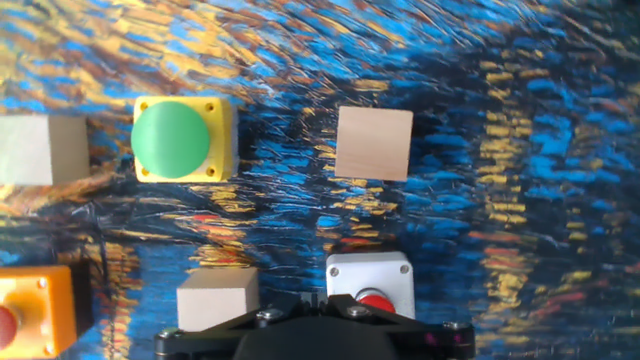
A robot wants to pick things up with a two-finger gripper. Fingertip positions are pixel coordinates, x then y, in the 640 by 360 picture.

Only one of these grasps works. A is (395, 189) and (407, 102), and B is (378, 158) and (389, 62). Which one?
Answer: A

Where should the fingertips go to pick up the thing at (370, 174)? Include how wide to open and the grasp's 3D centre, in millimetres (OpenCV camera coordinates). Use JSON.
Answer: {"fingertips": [[324, 139], [416, 147]], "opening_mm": 82, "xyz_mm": [42, -28, 400]}

